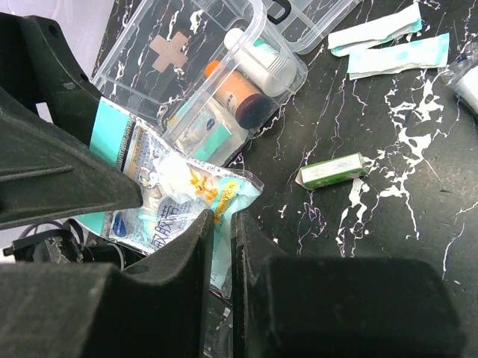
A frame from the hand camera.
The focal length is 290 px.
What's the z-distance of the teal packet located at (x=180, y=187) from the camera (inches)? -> 5.6 inches
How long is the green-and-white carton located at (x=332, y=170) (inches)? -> 2.9 inches
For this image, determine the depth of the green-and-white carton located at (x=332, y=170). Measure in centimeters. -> 27.6 centimeters
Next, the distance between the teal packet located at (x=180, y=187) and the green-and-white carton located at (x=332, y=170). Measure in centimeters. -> 17.8 centimeters
